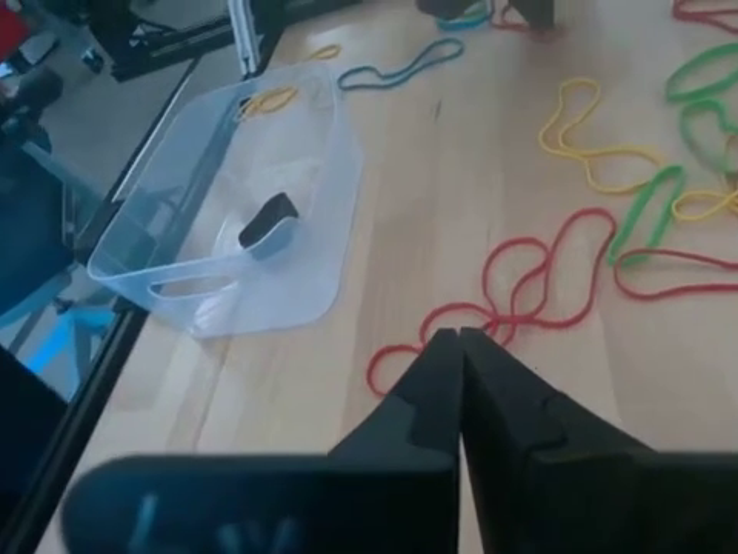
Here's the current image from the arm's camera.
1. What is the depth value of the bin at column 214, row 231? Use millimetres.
438 millimetres
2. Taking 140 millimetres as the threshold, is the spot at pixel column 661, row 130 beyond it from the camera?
yes
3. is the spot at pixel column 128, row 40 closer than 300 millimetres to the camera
no
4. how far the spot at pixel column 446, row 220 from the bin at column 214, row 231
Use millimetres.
208 millimetres
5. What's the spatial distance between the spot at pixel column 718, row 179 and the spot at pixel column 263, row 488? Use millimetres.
329 millimetres
